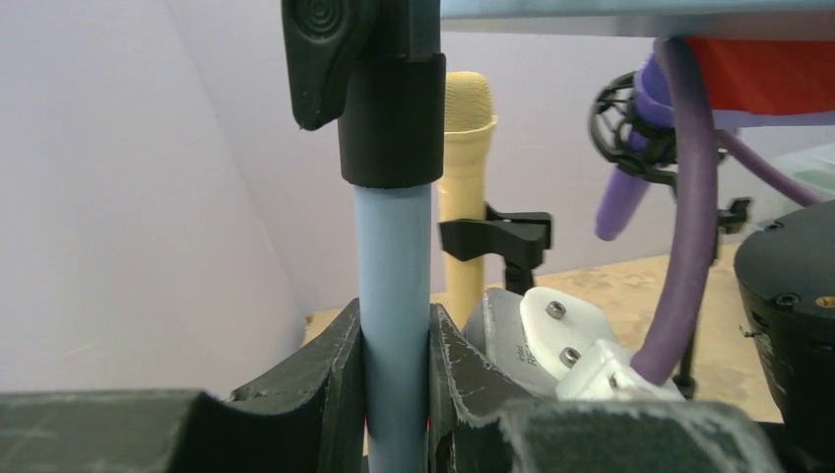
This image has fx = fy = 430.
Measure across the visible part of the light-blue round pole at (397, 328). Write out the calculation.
Real span ≈ 1.7 cm
Endpoints: (362, 330), (428, 328)
Span in the image = sqrt((428 - 362)^2 + (330 - 328)^2) = 66 px
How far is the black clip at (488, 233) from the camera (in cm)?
30.2
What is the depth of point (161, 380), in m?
0.455
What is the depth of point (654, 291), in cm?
66.1
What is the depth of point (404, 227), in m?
0.093
